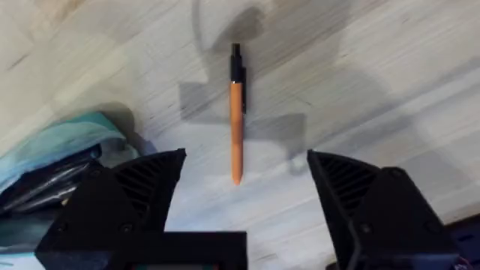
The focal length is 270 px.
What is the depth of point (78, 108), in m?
0.283
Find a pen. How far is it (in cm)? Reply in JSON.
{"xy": [237, 70], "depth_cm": 24.3}
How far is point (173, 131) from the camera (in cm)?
28.4
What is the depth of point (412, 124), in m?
0.257
